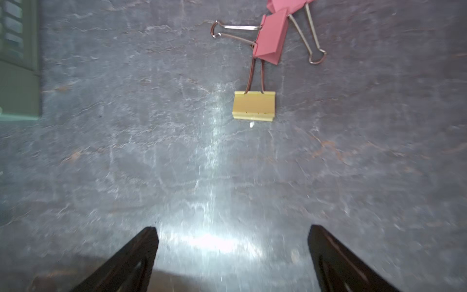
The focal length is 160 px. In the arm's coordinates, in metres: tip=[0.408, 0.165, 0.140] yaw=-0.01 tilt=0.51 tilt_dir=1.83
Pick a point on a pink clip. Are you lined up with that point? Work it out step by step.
Pink clip: at (272, 37)
Where the gripper would land: (245, 186)
Error right in the picture ≈ 0.032 m
Error up in the picture ≈ 0.170 m
Picture right, in the arm's axes = (cos(yaw), sin(yaw)) = (cos(-0.01), sin(-0.01)) = (1.000, -0.010)
Picture up, in the arm's axes = (-sin(yaw), cos(yaw)) = (0.010, 1.000)
Move = error right × picture right + error up × picture up = 0.032 × (1.000, -0.010) + 0.170 × (0.010, 1.000) = (0.034, 0.170) m
Target = tip + move = (0.408, 0.165) + (0.034, 0.170) = (0.442, 0.335) m
Distance to move = √(0.034² + 0.170²) = 0.173 m
Lined up (within 0.02 m)? 0.173 ≥ 0.02, so no
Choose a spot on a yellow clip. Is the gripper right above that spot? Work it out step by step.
Yellow clip: at (254, 104)
Where the gripper would land: (245, 186)
Error right in the picture ≈ 0.012 m
Error up in the picture ≈ 0.096 m
Picture right, in the arm's axes = (cos(yaw), sin(yaw)) = (cos(-0.01), sin(-0.01)) = (1.000, -0.010)
Picture up, in the arm's axes = (-sin(yaw), cos(yaw)) = (0.010, 1.000)
Move = error right × picture right + error up × picture up = 0.012 × (1.000, -0.010) + 0.096 × (0.010, 1.000) = (0.013, 0.096) m
Target = tip + move = (0.408, 0.165) + (0.013, 0.096) = (0.421, 0.261) m
Distance to move = √(0.013² + 0.096²) = 0.097 m
Lined up (within 0.02 m)? 0.097 ≥ 0.02, so no
